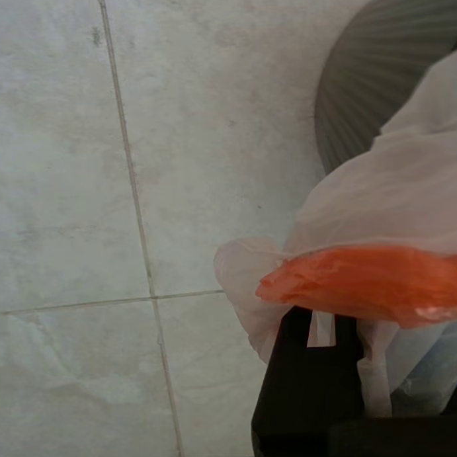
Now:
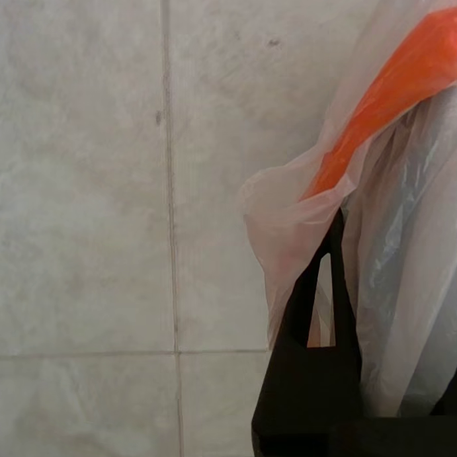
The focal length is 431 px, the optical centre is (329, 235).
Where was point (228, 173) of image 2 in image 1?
[187, 100]
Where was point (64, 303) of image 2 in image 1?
[21, 255]
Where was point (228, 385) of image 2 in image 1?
[211, 326]
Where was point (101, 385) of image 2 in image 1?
[77, 337]
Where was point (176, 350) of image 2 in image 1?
[152, 296]
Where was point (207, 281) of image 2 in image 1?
[176, 221]
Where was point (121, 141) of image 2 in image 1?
[56, 67]
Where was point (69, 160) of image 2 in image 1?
out of view
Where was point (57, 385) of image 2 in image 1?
[29, 341]
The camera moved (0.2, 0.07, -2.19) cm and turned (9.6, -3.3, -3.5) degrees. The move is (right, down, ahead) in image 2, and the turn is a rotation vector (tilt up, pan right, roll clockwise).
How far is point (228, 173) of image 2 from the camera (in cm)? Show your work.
In image 1: (187, 100)
Lens distortion: small
With the camera's turn undone = (187, 100) rotated by (-9.6, 3.3, 3.5) degrees = (225, 170)
Shift in x = 225 - 228 = -3 px, too small to triangulate
Estimated depth ≈ 33.8 cm
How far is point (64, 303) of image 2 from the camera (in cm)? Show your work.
In image 1: (21, 255)
Lens distortion: small
With the camera's turn undone = (21, 255) rotated by (-9.6, 3.3, 3.5) degrees = (49, 308)
Shift in x = 49 - 64 = -15 px
Pixels from centre = 49 - 329 = -280 px
Depth = (focal length × move right - pixels from centre × move ahead) / shift = (431 × 0.2 - (-280) × (-2.19)) / (-15) = (86.2 - 613.2) / (-15) = -527 / (-15) = 35.1 cm
